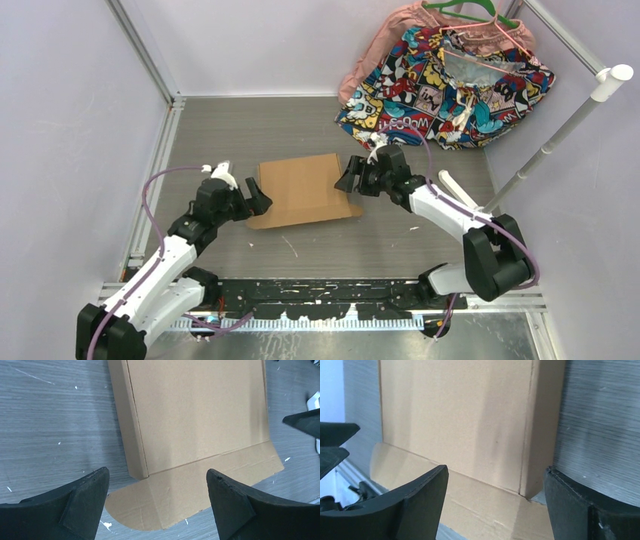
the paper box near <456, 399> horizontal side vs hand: left
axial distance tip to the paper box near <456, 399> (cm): 9
